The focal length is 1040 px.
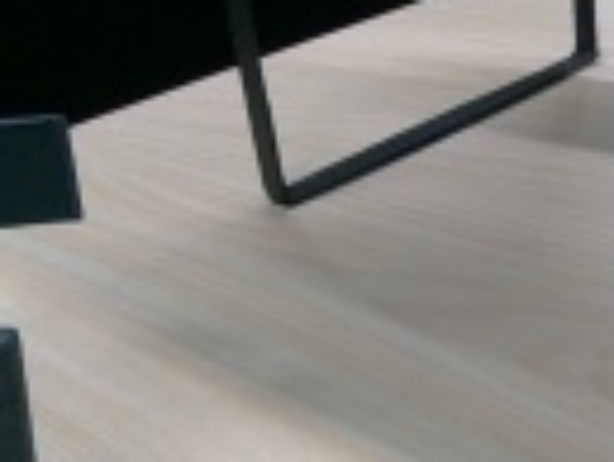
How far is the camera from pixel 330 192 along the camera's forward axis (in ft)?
1.485

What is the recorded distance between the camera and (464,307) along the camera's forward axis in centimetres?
34.0

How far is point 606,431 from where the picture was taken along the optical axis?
265mm

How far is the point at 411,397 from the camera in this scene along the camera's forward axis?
0.297 metres

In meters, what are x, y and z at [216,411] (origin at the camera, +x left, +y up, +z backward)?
(0.026, -0.054, -0.309)

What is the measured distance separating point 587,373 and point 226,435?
0.344ft

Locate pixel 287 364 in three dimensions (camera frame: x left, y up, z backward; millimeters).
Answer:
(5, -42, -326)

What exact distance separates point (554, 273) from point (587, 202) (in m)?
0.062

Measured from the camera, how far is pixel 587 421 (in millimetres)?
270

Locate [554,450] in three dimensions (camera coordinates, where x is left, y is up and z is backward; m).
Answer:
(-0.064, -0.057, -0.261)

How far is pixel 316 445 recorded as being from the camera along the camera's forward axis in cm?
28.4

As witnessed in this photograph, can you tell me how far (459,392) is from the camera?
0.294 meters

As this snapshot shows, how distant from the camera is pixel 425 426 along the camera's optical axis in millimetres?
282

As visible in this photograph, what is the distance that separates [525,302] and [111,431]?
0.445 feet

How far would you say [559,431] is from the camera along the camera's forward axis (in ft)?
0.883
